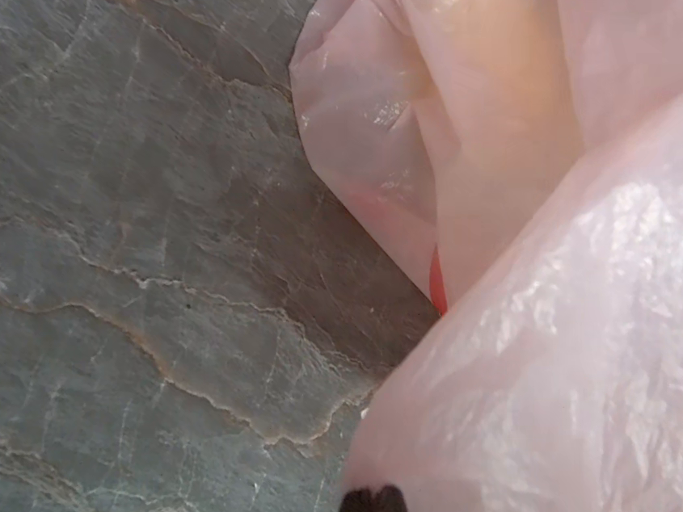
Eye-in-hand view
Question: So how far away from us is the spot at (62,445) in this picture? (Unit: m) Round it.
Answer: About 0.18 m.

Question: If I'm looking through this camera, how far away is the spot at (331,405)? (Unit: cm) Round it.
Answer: Looks like 21 cm.

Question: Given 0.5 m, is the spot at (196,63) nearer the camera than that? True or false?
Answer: true

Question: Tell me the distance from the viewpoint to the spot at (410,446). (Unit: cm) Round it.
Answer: Around 9 cm.

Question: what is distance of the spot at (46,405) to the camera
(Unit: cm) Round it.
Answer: About 17 cm from the camera.

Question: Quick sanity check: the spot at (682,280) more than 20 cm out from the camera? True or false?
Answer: false

